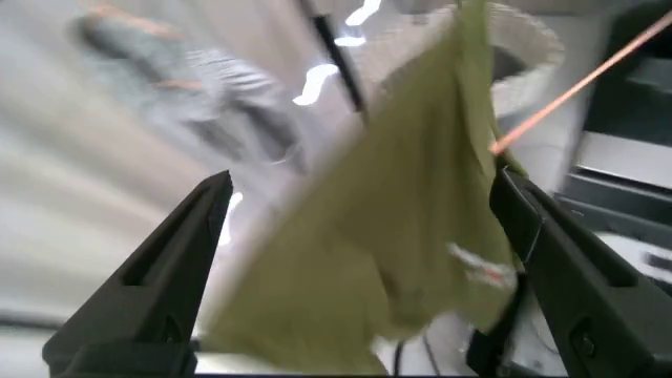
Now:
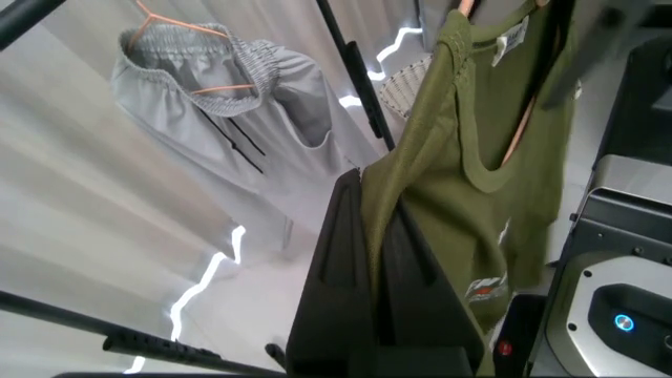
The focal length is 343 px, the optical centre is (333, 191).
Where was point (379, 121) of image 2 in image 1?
[358, 95]
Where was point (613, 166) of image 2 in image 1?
[591, 144]
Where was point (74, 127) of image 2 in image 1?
[35, 122]
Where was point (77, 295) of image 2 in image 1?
[65, 291]
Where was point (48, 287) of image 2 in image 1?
[34, 287]
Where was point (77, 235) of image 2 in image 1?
[56, 233]
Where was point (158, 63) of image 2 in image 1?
[116, 59]
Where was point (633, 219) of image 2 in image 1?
[609, 197]
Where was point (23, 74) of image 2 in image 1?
out of view
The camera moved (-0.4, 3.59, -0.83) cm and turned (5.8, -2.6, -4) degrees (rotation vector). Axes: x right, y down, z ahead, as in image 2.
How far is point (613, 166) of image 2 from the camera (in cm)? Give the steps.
In image 1: (591, 144)
Lens distortion: small
Corrected for the turn = (591, 144) rotated by (-5.8, 2.6, 4) degrees = (616, 197)
Parallax in y = 197 − 166 = 31 px
Pixels from centre = 197 − 191 = 6 px
Depth = (focal length × move down − pixels from centre × move ahead) / parallax = (343 × 3.59 − 6 × (-0.83)) / 31 = (1231.37 − (-4.98)) / 31 = 1236.35 / 31 = 39.9 cm
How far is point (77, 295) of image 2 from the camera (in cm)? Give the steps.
In image 1: (65, 291)
Lens distortion: small
Corrected for the turn = (65, 291) rotated by (-5.8, 2.6, 4) degrees = (74, 307)
Parallax in y = 307 − 295 = 12 px
Pixels from centre = 307 − 191 = 116 px
Depth = (focal length × move down − pixels from centre × move ahead) / parallax = (343 × 3.59 − 116 × (-0.83)) / 12 = (1231.37 − (-96.28)) / 12 = 1327.65 / 12 = 110.6 cm
